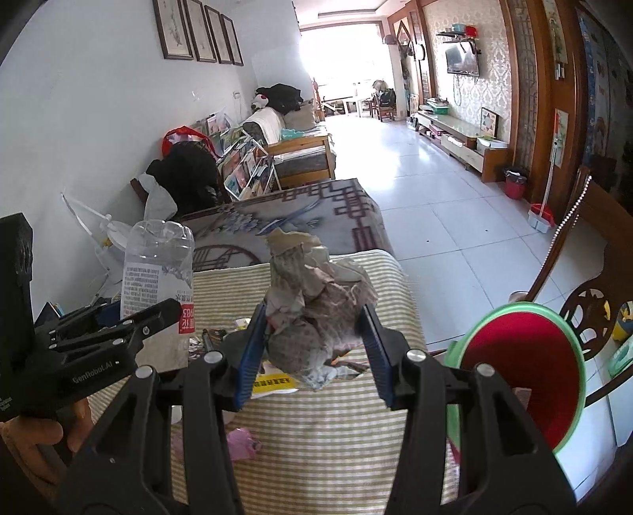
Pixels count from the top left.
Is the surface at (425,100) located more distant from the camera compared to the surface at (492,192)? yep
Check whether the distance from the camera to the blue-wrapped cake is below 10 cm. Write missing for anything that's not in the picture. missing
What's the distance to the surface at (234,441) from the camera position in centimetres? about 20.6 cm
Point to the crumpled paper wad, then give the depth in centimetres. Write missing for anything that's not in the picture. (312,305), 11.6 cm
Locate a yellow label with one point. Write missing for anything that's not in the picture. (273,382)
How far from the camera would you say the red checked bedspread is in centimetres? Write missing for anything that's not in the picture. missing
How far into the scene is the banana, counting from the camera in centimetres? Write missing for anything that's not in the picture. missing
